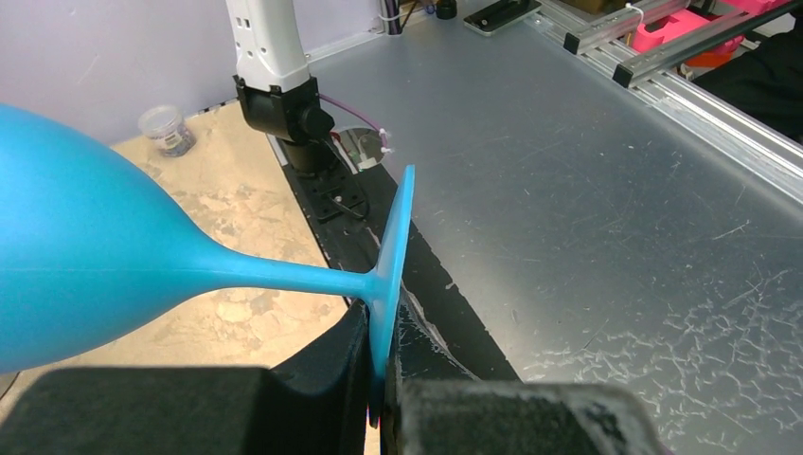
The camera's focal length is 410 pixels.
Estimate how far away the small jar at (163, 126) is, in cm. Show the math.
True span ≈ 7.6 cm
Endpoints: (153, 108), (179, 155)
Span in the image = √((179 − 153)² + (155 − 108)²) = 54 px
Distance = focal length × true span / span in the image = 410 × 7.6 / 54 = 57.7 cm
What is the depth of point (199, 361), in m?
0.424
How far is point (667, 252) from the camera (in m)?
0.443
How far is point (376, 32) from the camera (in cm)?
76.3
